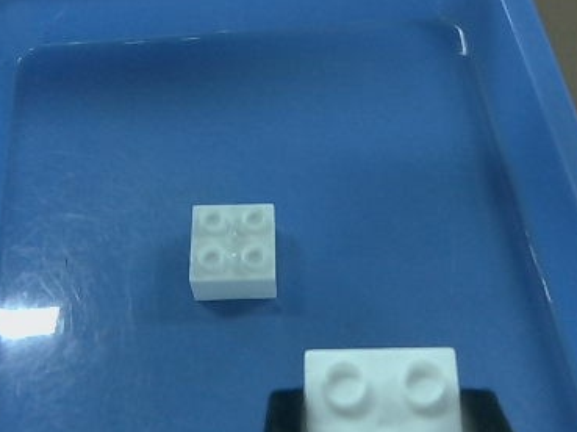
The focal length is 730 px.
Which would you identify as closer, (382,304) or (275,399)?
(275,399)

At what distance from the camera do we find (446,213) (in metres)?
0.306

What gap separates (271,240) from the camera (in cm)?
27.8

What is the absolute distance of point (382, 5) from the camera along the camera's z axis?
35.2 centimetres

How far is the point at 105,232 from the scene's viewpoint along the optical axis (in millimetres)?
303

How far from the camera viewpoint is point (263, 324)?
0.927ft

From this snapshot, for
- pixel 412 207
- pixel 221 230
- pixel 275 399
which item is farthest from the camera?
pixel 412 207

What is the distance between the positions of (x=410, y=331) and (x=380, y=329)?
0.012m

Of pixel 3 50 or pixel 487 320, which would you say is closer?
pixel 487 320

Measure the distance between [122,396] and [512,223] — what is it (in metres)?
0.169

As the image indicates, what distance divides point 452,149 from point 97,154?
15.7 cm

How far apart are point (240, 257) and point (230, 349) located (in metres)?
0.035

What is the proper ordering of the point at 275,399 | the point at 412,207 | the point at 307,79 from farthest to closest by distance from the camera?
the point at 307,79 → the point at 412,207 → the point at 275,399

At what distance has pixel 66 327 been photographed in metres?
0.283

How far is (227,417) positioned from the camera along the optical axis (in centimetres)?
26.6

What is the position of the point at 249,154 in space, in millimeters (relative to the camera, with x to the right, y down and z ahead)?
(-17, -27, 321)

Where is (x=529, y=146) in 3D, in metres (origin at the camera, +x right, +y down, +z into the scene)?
(0.103, -0.030, 0.306)

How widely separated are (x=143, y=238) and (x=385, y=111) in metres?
0.122

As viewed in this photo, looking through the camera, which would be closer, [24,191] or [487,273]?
[487,273]

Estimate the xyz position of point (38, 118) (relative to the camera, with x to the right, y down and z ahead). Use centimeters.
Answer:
(-11.2, -4.4, 33.1)

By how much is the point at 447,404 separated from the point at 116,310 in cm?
17.0

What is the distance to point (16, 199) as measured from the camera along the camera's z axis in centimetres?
31.1

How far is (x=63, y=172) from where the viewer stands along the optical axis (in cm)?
31.7
